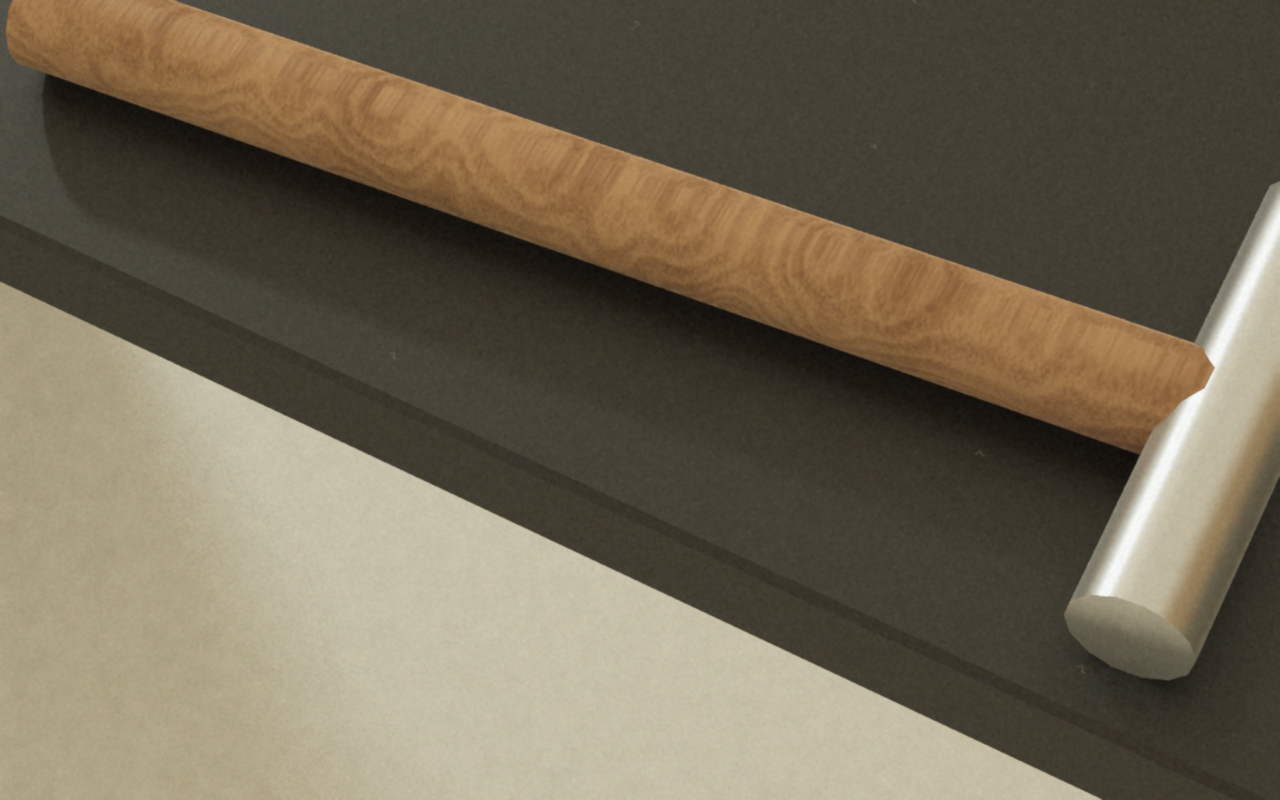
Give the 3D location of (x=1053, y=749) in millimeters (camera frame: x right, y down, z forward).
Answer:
(82, 69, 652)

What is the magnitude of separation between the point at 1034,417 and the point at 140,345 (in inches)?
8.11

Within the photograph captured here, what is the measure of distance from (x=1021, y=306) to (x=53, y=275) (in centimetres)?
22.1

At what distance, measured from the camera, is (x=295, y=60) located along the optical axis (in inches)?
28.23

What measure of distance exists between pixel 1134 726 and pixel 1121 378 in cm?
7.0

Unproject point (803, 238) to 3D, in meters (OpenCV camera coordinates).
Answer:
(0.034, -0.033, 0.678)

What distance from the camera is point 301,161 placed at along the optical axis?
723 millimetres

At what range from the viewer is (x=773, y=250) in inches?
26.70

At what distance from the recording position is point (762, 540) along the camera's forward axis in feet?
2.189

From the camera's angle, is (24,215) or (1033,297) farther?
(24,215)

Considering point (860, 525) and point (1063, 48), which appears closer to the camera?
point (860, 525)

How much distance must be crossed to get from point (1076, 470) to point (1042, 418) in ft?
0.043

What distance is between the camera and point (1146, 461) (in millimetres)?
645

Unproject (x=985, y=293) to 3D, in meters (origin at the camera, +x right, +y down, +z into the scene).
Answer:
(0.070, -0.022, 0.667)

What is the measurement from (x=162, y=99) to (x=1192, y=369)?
0.236 metres

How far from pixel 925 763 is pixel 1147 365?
958 mm

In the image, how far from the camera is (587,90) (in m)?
0.739

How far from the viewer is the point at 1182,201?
708 millimetres

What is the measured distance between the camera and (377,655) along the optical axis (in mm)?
1653

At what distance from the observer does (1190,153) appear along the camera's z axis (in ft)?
2.346
